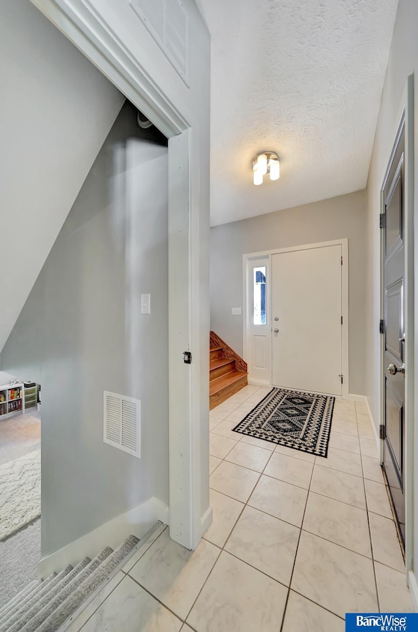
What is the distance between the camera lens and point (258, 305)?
360 centimetres

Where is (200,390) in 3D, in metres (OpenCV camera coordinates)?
(-0.04, 0.37, 1.14)

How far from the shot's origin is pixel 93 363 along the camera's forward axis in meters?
1.65

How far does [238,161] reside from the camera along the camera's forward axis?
2.28 meters

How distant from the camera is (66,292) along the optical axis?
181cm

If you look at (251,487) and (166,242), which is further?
(251,487)

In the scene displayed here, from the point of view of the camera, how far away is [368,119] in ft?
5.95

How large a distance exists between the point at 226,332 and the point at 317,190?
7.68 feet

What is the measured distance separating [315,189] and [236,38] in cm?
193

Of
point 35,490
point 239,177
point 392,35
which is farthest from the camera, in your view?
point 35,490

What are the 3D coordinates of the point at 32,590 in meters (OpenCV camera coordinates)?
(-1.35, 2.11, 1.75)

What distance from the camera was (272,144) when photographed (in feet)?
6.75

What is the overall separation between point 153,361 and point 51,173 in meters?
1.33

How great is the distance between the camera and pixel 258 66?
55.5 inches

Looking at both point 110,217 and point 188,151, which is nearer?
point 188,151

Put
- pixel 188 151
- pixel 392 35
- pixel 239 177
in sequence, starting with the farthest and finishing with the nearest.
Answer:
pixel 239 177, pixel 392 35, pixel 188 151

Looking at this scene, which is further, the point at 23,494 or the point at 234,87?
the point at 23,494

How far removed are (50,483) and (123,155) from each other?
108 inches

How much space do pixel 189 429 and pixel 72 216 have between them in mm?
1754

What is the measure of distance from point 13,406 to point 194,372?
236 inches

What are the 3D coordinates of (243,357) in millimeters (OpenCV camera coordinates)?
(558, 657, 3650)

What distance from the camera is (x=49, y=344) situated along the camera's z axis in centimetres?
195

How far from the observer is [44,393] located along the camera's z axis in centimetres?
202
